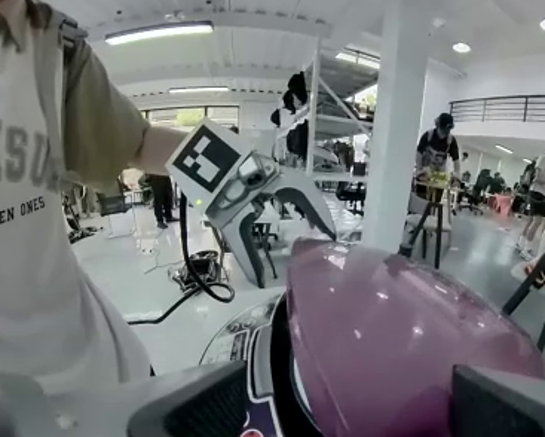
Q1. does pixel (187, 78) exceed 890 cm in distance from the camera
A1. no

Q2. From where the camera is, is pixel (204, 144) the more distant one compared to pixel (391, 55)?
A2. no

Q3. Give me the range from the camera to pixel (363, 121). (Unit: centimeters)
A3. Roughly 148 cm from the viewpoint.

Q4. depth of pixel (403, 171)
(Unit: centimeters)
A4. Roughly 132 cm.

